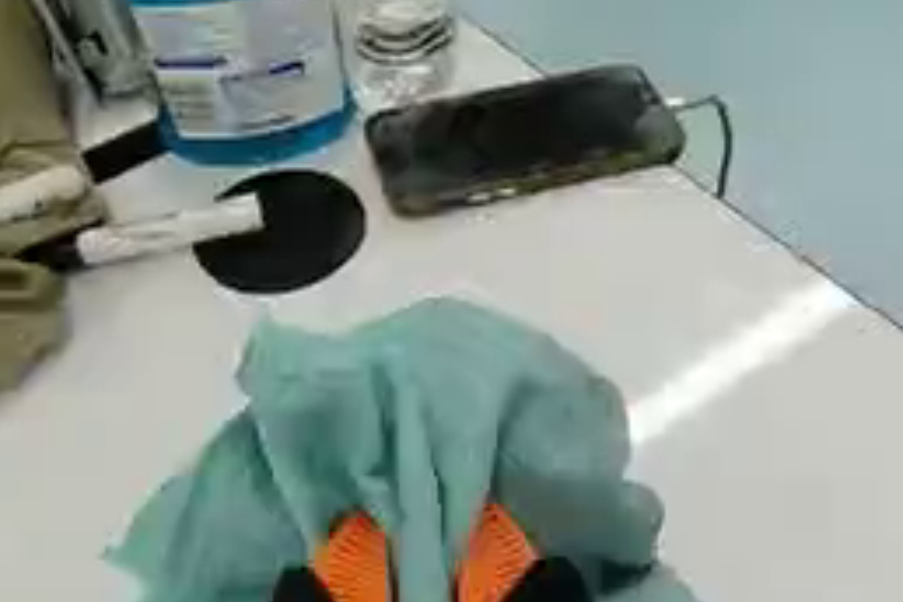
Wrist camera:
[request] How far away from the viewer does the phone @ (467, 152) sit in centimetres? Leave out the unit.
[reply] 44.3
